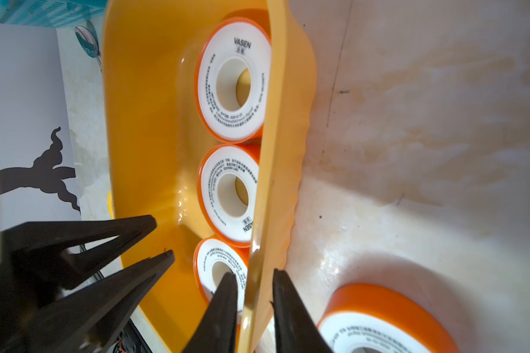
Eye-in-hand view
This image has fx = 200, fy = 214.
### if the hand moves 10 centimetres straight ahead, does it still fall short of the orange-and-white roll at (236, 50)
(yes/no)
no

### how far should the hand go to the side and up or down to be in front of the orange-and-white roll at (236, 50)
The end effector points straight at the orange-and-white roll at (236, 50) after shifting 1.3 centimetres left and 9.5 centimetres up.

